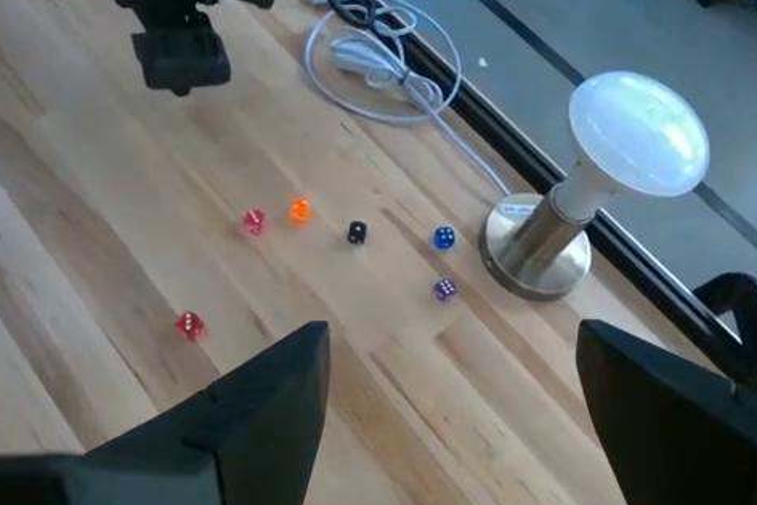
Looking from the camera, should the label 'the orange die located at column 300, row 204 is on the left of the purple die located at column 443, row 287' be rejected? no
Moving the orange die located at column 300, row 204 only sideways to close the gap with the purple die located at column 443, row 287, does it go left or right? right
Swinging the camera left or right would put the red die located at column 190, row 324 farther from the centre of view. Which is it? right
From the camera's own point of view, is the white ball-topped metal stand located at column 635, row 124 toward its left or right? right
